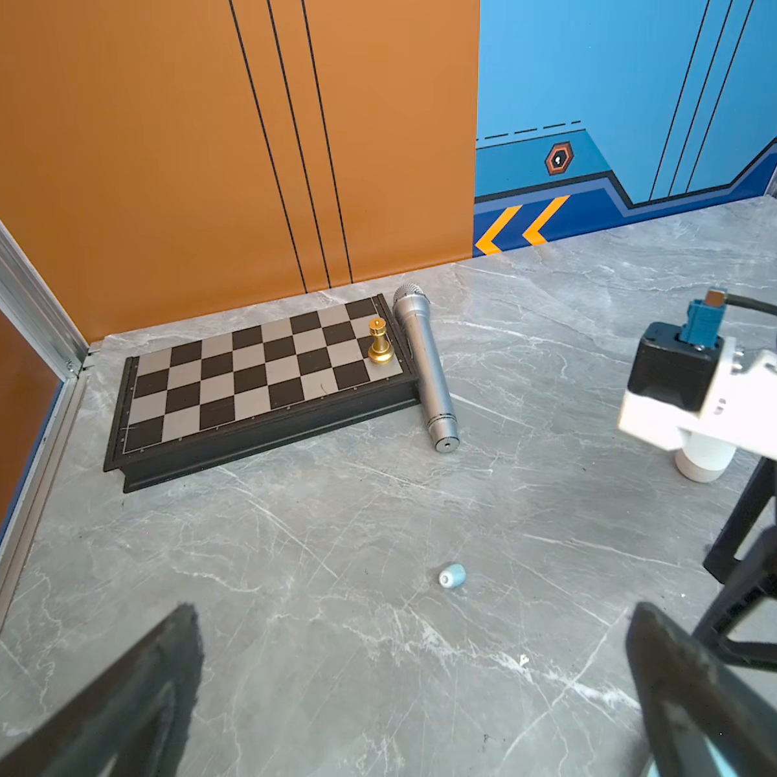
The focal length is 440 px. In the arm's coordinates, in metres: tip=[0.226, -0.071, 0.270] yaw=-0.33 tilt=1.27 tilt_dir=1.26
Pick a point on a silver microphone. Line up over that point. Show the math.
Silver microphone: at (424, 363)
Going straight down, the gripper lands: below the image
Gap right in the image ≈ 0.006 m
Gap up in the image ≈ 0.330 m
Image right, in the arm's axes = (cos(yaw), sin(yaw)) = (cos(-0.33), sin(-0.33)) = (0.946, -0.324)
Image up, in the arm's axes = (-sin(yaw), cos(yaw)) = (0.324, 0.946)
Move = gap right × image right + gap up × image up = 0.006 × (0.946, -0.324) + 0.330 × (0.324, 0.946) = (0.113, 0.310) m
Goal = tip + move = (0.226, -0.071) + (0.113, 0.310) = (0.339, 0.239) m
Length of the move = √(0.113² + 0.310²) = 0.330 m
Lined up already (within 0.02 m)? 0.330 ≥ 0.02, so no
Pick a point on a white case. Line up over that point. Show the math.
White case: at (702, 463)
Going straight down, the gripper lands: below the image
Gap right in the image ≈ 0.252 m
Gap up in the image ≈ 0.195 m
Image right, in the arm's axes = (cos(yaw), sin(yaw)) = (cos(-0.33), sin(-0.33)) = (0.946, -0.324)
Image up, in the arm's axes = (-sin(yaw), cos(yaw)) = (0.324, 0.946)
Move = gap right × image right + gap up × image up = 0.252 × (0.946, -0.324) + 0.195 × (0.324, 0.946) = (0.302, 0.103) m
Goal = tip + move = (0.226, -0.071) + (0.302, 0.103) = (0.528, 0.032) m
Length of the move = √(0.302² + 0.103²) = 0.319 m
Lined up already (within 0.02 m)? 0.319 ≥ 0.02, so no
